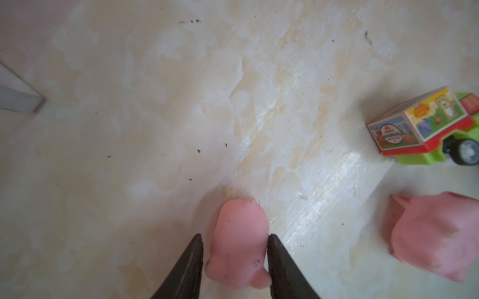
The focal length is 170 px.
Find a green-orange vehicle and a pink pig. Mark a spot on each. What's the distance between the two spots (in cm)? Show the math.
Green-orange vehicle: pixel (426, 131), depth: about 8.6 cm
Pink pig: pixel (431, 224), depth: about 8.8 cm
Gap in the image plane: about 4.6 cm
Depth gap = 8.8 - 8.6 = 0.2 cm
Distance = sqrt(gap in the image plane^2 + depth gap^2) = sqrt(4.6^2 + 0.2^2) = 4.6 cm
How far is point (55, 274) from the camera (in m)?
0.106
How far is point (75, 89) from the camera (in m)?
0.109
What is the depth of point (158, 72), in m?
0.110
